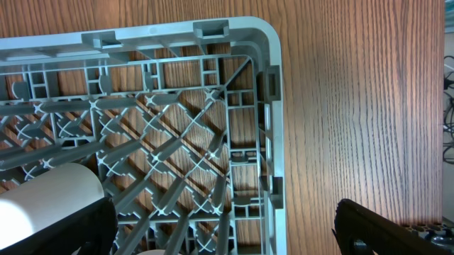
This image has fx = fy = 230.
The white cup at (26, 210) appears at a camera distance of 19.5 cm.
